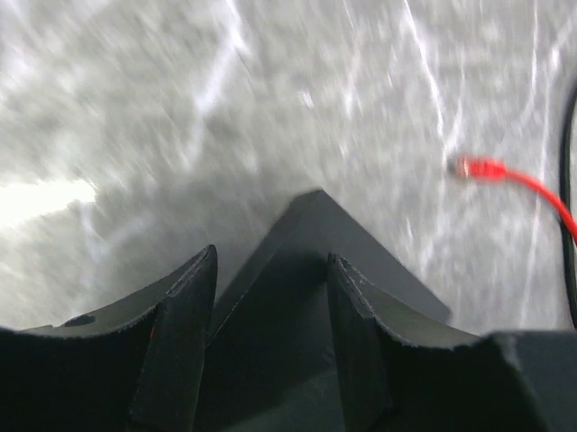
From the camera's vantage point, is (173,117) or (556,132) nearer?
(173,117)

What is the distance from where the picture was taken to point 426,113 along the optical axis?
0.214 metres

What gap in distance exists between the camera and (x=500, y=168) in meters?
0.228

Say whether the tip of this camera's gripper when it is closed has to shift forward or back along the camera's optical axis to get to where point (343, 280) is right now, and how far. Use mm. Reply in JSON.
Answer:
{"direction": "back", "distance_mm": 38}

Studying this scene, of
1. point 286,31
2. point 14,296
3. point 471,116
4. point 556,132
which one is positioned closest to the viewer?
point 14,296

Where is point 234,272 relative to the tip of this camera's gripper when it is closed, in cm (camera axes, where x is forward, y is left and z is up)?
(1.3, 1.8, -0.7)

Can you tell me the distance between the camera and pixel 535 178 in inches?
10.41

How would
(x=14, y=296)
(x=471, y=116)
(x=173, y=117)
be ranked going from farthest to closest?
(x=471, y=116) → (x=173, y=117) → (x=14, y=296)

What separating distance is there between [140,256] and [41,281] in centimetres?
3.5

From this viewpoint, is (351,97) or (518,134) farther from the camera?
(518,134)

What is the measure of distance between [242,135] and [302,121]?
1.30 inches

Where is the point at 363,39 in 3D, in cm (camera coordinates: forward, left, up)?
(19.2, -4.2, 9.8)

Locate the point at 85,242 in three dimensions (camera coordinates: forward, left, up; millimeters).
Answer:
(136, 78, -9)

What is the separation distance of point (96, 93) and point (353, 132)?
123 mm

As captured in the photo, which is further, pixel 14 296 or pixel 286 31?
pixel 286 31

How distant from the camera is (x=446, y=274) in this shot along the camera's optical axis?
22.4 cm

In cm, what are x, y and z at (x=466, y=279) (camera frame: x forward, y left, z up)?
(23.2, -11.9, -4.1)

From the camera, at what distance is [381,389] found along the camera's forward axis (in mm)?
65

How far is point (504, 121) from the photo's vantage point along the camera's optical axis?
9.72 inches

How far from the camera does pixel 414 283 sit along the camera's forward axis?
0.183 metres

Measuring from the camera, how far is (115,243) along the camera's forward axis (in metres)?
0.140

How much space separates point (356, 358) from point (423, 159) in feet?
0.516

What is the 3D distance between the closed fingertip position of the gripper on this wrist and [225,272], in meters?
0.026

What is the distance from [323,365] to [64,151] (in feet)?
0.444

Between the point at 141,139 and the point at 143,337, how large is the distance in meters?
0.096

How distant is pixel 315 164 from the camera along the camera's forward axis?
18.0 centimetres

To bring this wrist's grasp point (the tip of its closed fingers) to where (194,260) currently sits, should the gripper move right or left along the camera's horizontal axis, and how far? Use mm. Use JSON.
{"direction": "left", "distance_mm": 28}
